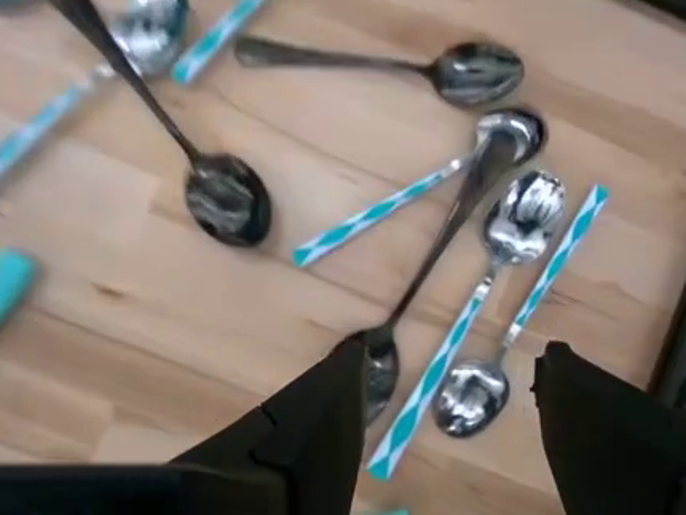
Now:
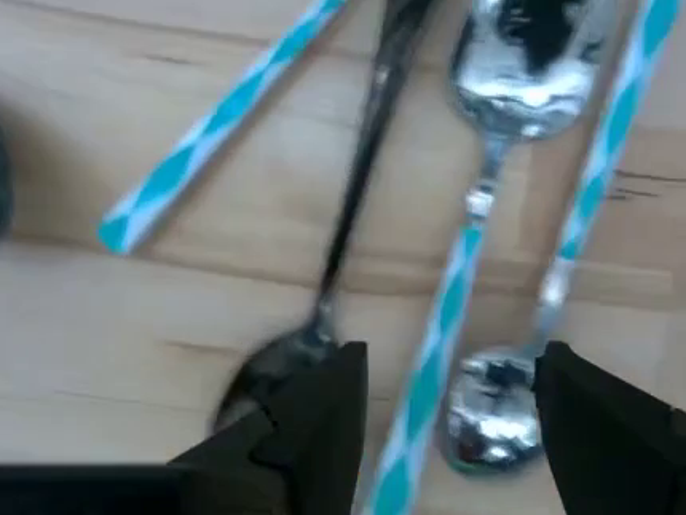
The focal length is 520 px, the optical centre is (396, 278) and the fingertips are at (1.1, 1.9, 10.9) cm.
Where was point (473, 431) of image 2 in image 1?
[448, 408]
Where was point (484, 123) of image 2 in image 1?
[495, 251]
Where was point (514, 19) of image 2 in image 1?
[518, 212]
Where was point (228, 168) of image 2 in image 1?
[362, 238]
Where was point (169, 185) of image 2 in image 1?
[336, 239]
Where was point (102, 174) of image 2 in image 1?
[300, 225]
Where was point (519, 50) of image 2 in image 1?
[517, 225]
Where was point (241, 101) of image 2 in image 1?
[382, 209]
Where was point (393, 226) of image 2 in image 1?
[438, 289]
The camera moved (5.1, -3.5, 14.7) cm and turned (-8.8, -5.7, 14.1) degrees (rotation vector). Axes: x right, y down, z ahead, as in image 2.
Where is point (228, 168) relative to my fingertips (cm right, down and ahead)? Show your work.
Match in image 1: (362, 238)
Lens distortion: small
With the camera's turn undone = (362, 238) rotated by (8.8, 5.7, -14.1) degrees = (394, 160)
Disparity in x = 394 - 228 = 166 px
Pixels from centre = 394 - 396 = -2 px
Depth = (focal length · move right - pixels from centre · move ahead) / disparity = (520 · 5.1 - (-2) · 14.7) / 166 = (2652 - (-29.4)) / 166 = 2681.4 / 166 = 16.2 cm
Right of the camera = (x - centre x) · depth / focal length = (228 - 396) · 16.2 / 520 = -5.2 cm
Down from the camera = (y - centre y) · depth / focal length = (168 - 278) · 16.2 / 520 = -3.4 cm
From the fingertips = (right, down, depth) - fingertips = (-5.2, -3.4, 16.2) - (1.1, 1.9, 10.9) = (-6.3, -5.3, 5.3) cm
Between the fingers? no
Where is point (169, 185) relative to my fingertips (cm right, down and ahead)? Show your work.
Match in image 1: (336, 239)
Lens distortion: small
With the camera's turn undone = (336, 239) rotated by (8.8, 5.7, -14.1) degrees = (369, 168)
Disparity in x = 369 - 169 = 200 px
Pixels from centre = 369 - 396 = -27 px
Depth = (focal length · move right - pixels from centre · move ahead) / disparity = (520 · 5.1 - (-27) · 14.7) / 200 = (2652 - (-396.9)) / 200 = 3048.9 / 200 = 15.2 cm
Right of the camera = (x - centre x) · depth / focal length = (169 - 396) · 15.2 / 520 = -6.6 cm
Down from the camera = (y - centre y) · depth / focal length = (185 - 278) · 15.2 / 520 = -2.7 cm
From the fingertips = (right, down, depth) - fingertips = (-6.6, -2.7, 15.2) - (1.1, 1.9, 10.9) = (-7.7, -4.6, 4.3) cm
Between the fingers? no
